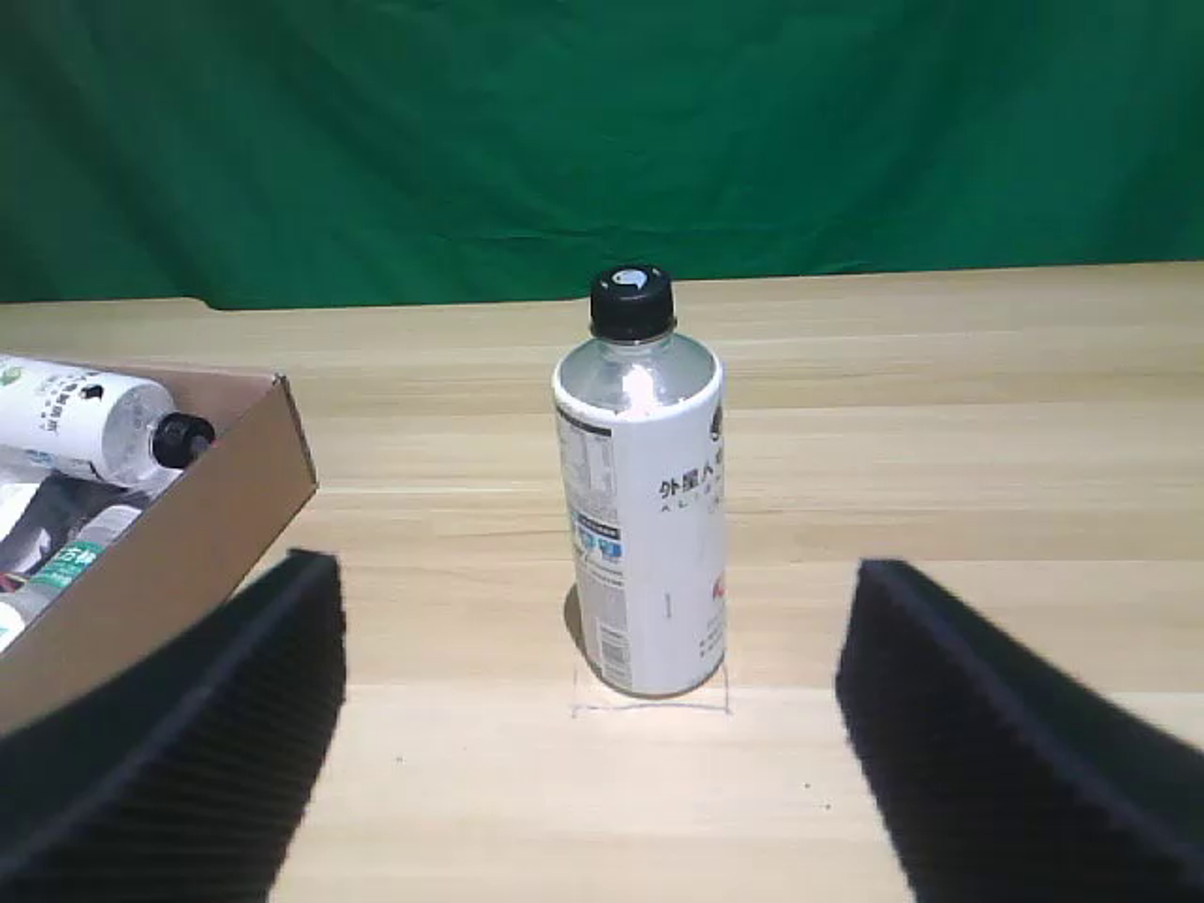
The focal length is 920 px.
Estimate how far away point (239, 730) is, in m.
0.09
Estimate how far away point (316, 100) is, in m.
0.68
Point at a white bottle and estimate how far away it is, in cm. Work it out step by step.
Position in the image: (644, 501)
Edge pixels: (564, 483), (724, 481)
Apparent span = √((724 - 564)² + (483 - 481)²) = 160 px
Physical span ≈ 6.2 cm
Distance = focal length × physical span / apparent span = 920 × 6.2 / 160 = 35.6 cm
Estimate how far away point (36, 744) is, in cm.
7.4
